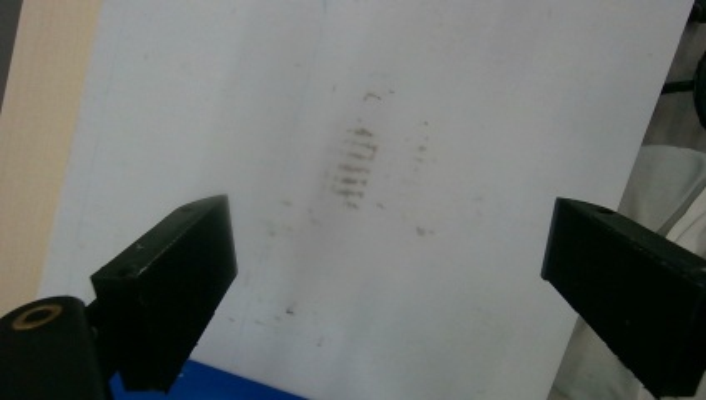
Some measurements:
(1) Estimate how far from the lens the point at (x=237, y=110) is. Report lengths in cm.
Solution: 33.0 cm
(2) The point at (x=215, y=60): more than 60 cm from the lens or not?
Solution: Nope
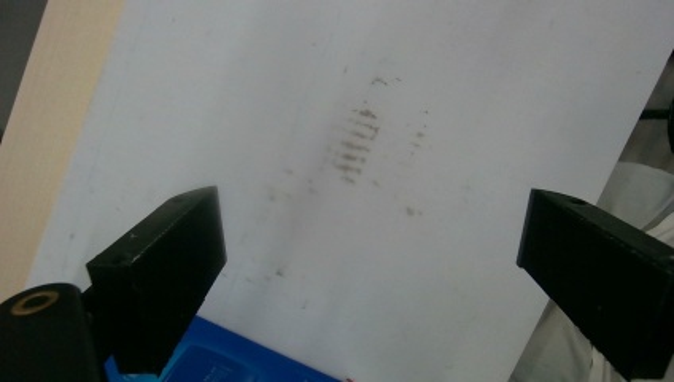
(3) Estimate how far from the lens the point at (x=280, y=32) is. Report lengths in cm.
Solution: 33.4 cm
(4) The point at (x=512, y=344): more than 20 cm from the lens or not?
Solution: Yep
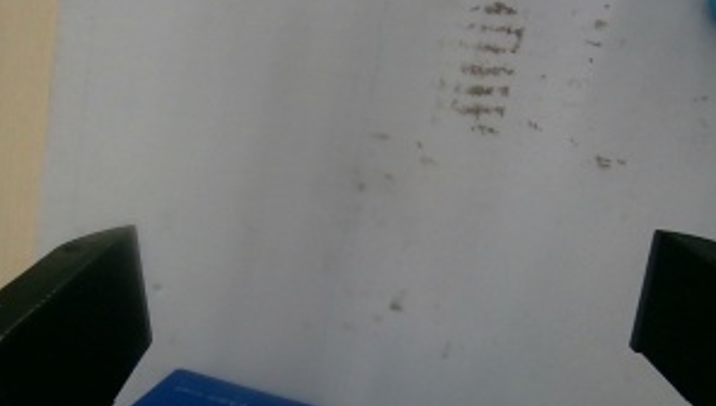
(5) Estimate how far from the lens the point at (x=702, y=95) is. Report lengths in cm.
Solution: 29.3 cm
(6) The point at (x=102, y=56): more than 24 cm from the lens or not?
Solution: Yep
